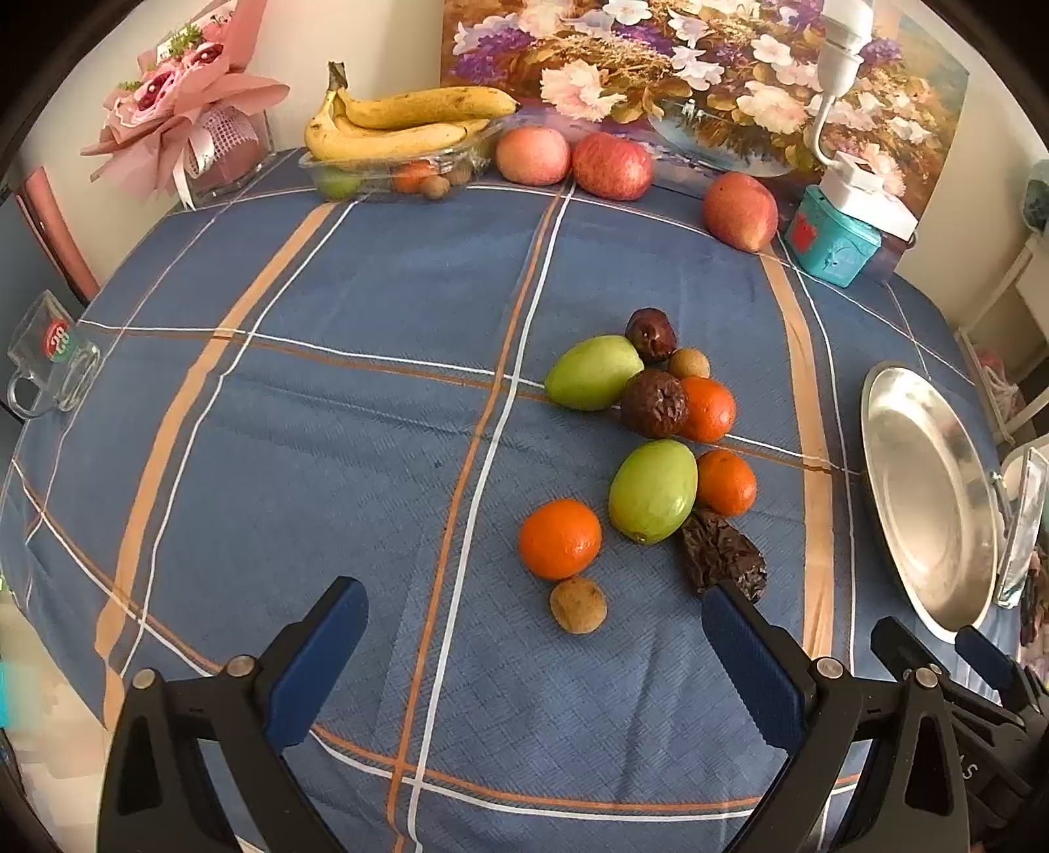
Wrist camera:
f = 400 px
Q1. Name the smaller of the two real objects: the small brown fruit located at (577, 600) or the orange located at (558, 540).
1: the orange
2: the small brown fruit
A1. 2

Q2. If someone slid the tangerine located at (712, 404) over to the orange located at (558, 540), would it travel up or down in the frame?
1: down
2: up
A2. 1

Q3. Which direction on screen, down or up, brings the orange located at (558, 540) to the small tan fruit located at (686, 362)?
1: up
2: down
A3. 1

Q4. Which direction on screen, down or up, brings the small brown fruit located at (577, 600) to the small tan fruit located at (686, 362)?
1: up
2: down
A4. 1

